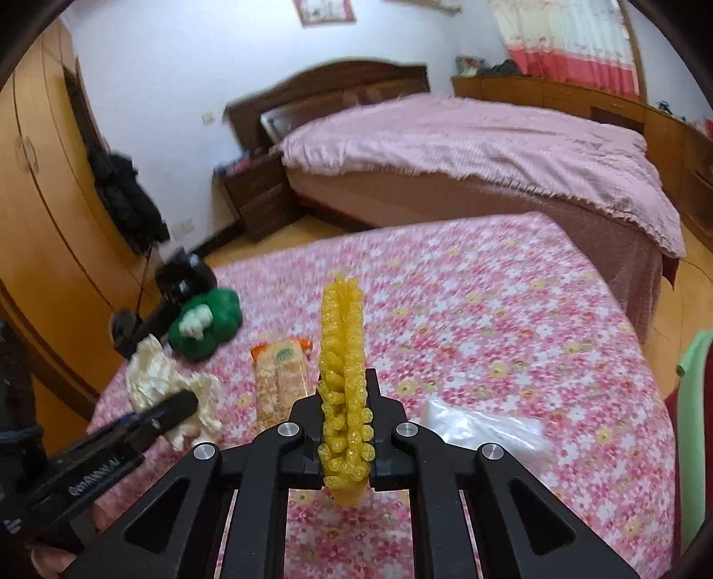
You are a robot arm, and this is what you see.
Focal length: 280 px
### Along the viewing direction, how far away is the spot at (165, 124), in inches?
49.0

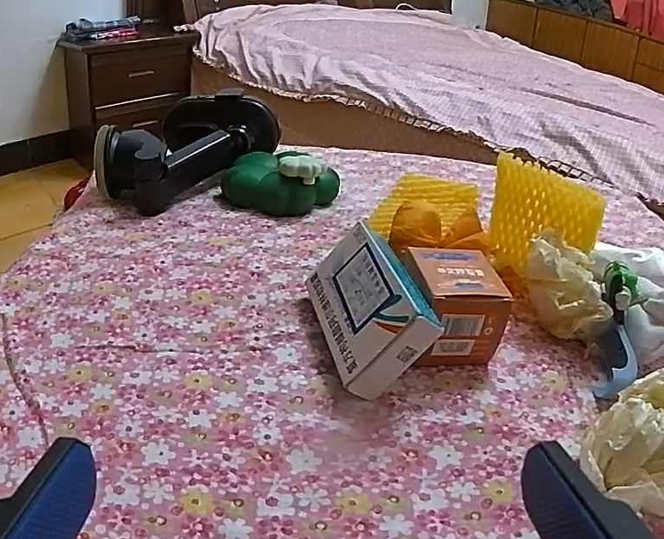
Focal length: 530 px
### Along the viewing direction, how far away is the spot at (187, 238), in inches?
14.1

